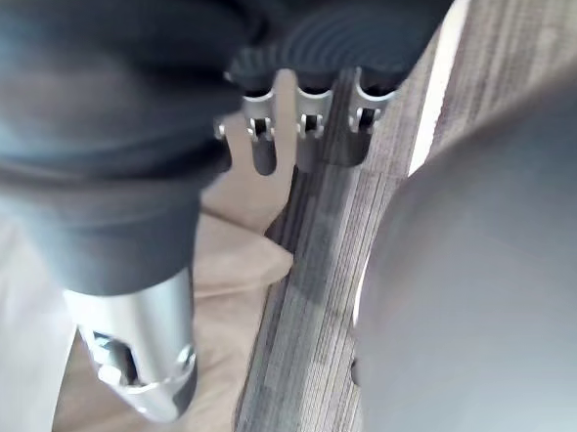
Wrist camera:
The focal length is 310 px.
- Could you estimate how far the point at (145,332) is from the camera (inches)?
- Looks like 2.3 in.
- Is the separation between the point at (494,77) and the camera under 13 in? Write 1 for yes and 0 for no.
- 0
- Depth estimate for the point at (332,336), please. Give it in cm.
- The camera is 66.5 cm from the point at (332,336).
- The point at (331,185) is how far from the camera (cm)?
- About 65.8 cm from the camera.
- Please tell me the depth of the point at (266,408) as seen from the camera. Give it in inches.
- About 28.3 in from the camera.
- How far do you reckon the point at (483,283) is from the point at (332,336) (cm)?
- 64.3 cm or so.
